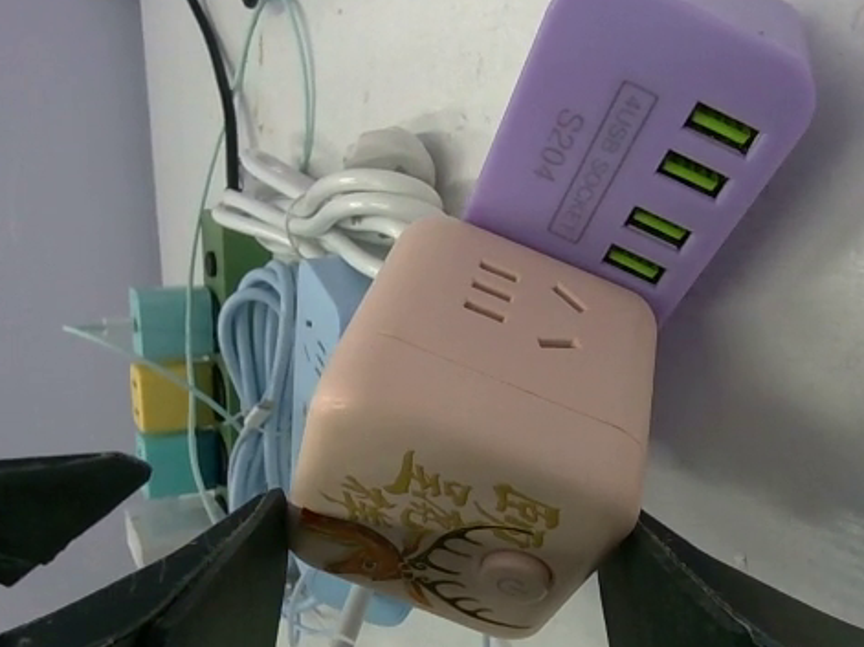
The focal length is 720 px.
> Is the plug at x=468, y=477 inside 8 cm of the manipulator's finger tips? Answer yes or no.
yes
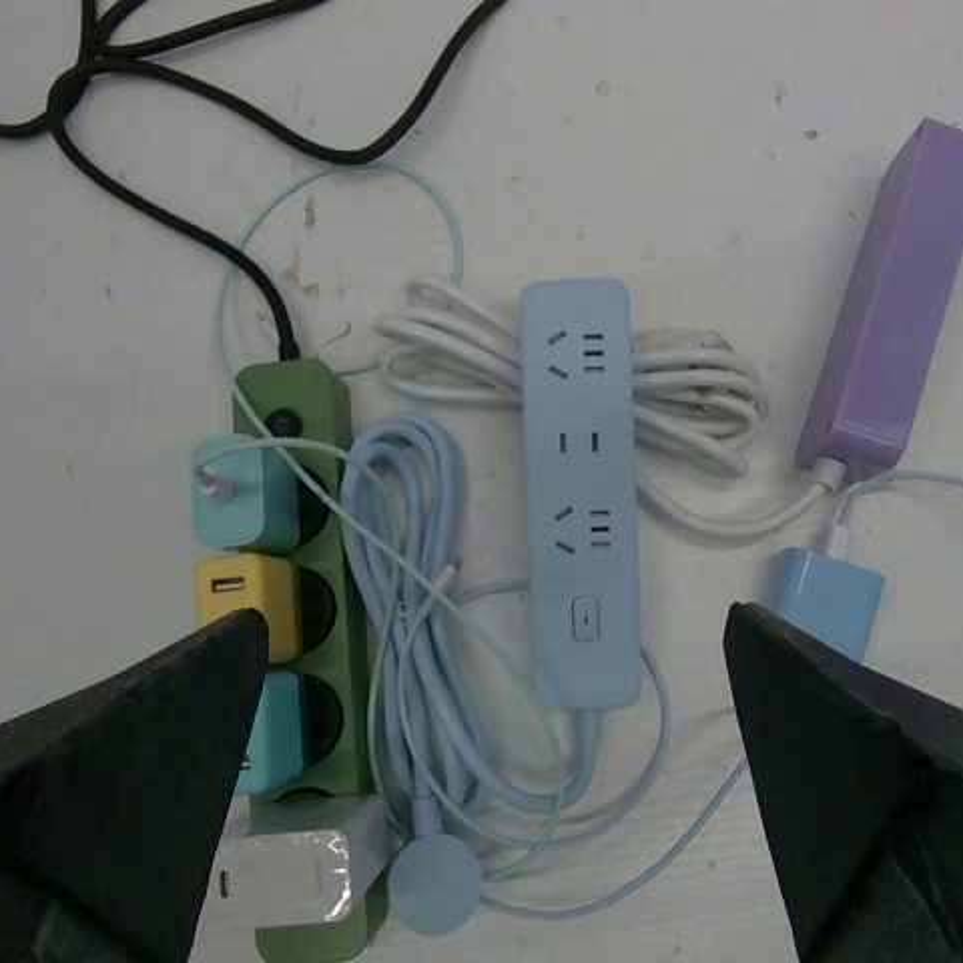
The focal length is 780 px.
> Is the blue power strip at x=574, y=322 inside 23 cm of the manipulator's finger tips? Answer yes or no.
yes
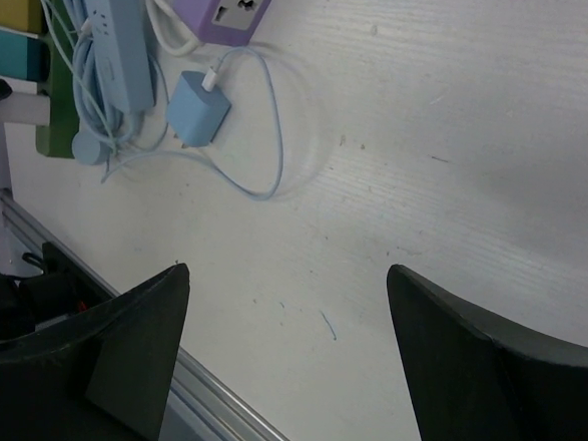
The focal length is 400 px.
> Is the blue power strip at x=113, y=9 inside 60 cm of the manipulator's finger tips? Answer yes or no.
yes
